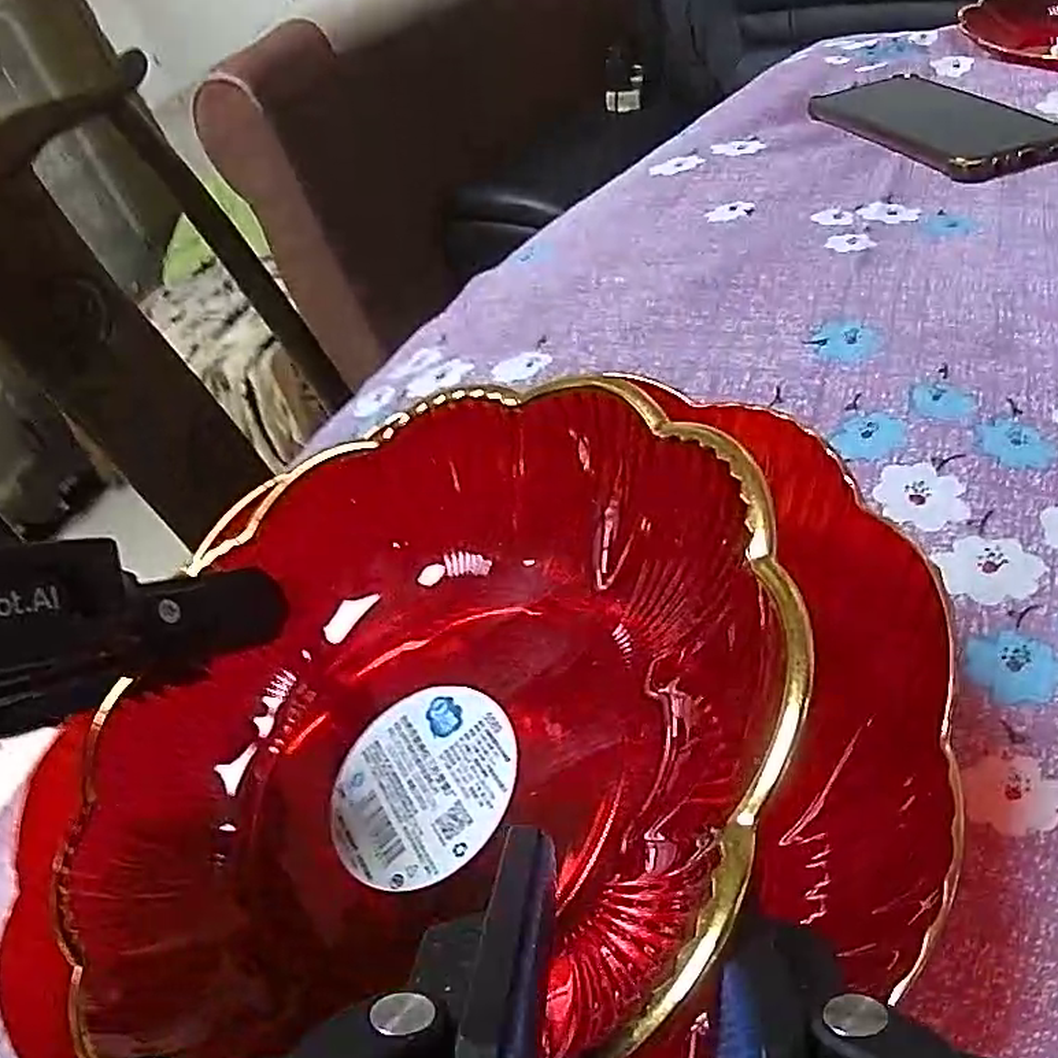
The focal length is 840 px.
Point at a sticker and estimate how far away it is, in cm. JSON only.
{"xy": [431, 777], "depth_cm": 16.9}
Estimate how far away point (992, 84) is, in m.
0.371
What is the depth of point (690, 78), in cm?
128.0
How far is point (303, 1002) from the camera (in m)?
0.146
